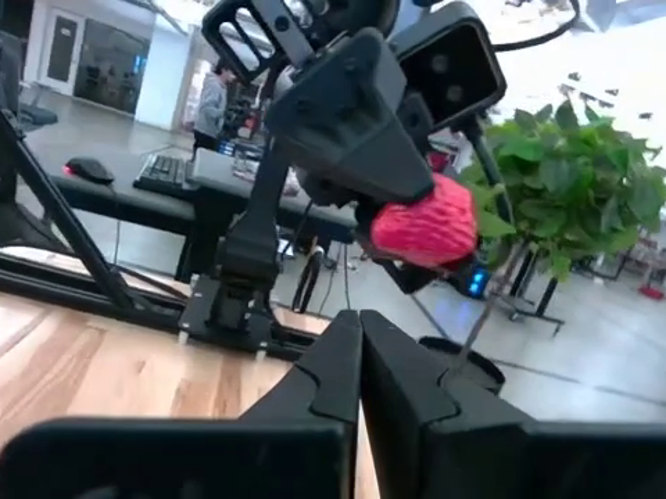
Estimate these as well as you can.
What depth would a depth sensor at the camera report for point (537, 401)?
2.96 m
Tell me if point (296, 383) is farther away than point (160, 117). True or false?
False
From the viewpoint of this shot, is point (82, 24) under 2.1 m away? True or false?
False
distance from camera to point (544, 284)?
5.25 m
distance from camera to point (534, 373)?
3.44 m
